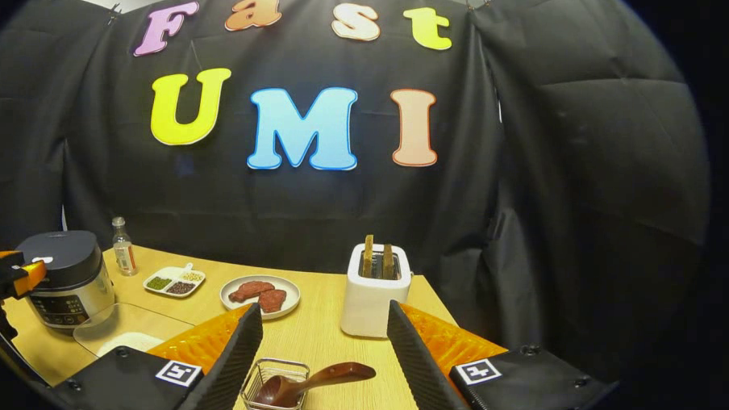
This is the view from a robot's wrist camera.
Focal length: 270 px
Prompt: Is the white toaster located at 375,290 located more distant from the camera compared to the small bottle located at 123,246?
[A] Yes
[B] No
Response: B

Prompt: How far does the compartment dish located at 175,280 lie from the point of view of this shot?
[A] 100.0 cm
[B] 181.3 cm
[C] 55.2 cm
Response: C

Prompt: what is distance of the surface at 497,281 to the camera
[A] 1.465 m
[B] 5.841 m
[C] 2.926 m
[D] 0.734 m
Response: D

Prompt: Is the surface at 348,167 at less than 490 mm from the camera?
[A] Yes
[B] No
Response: B

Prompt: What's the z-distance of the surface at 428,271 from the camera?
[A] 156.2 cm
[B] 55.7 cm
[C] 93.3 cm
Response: C

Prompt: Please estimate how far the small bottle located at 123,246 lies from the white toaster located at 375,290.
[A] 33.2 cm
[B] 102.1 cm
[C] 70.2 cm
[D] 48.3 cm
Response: C

